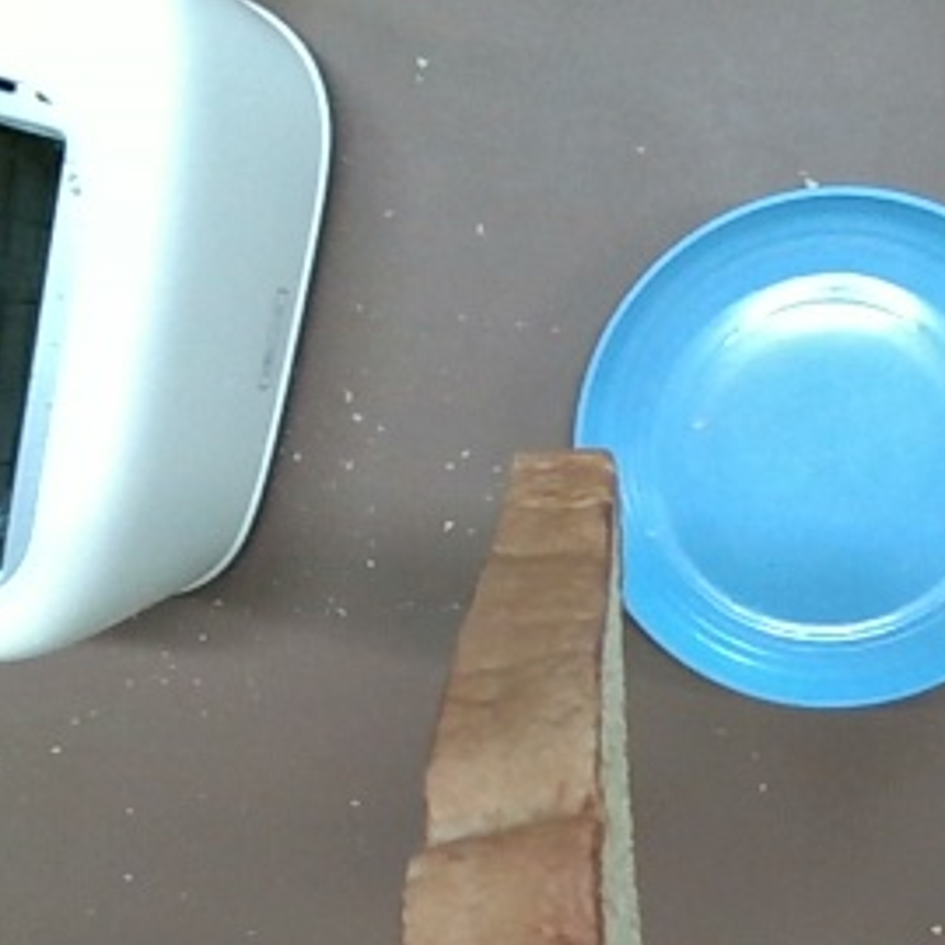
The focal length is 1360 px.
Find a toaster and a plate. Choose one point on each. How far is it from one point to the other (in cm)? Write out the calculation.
Toaster: at (5, 264), depth ≈ 39.8 cm
Plate: at (845, 393), depth ≈ 52.7 cm
Difference across the image ≈ 27.0 cm
Depth difference = 52.7 - 39.8 = 12.9 cm
Total distance = √(difference across the image² + depth difference²) = √(27.0² + 12.9²) = 29.9 cm
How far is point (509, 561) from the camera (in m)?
0.18
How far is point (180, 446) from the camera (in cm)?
43.1
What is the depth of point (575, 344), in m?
0.54
